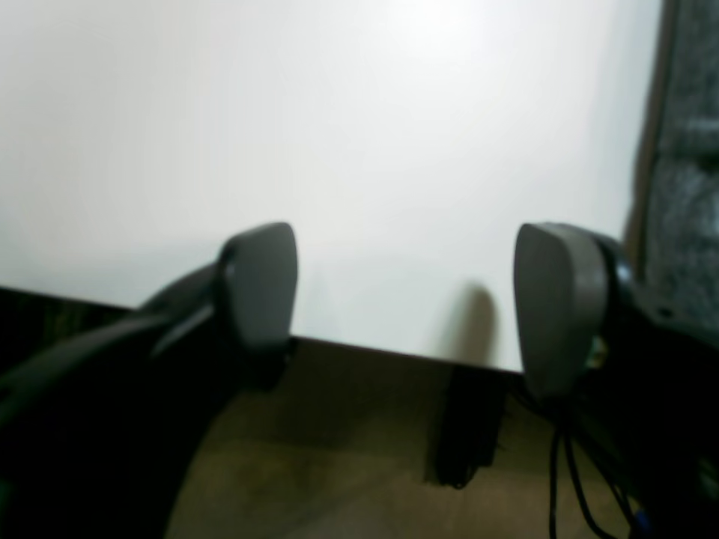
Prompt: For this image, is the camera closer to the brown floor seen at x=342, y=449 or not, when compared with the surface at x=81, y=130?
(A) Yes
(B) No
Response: (B)

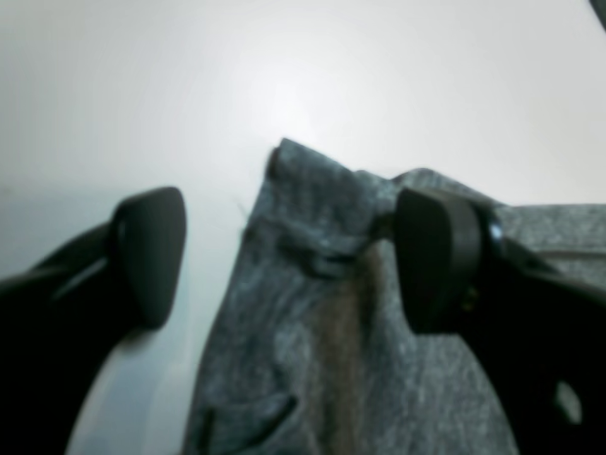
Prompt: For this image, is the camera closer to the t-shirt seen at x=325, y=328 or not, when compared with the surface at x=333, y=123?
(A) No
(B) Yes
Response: (B)

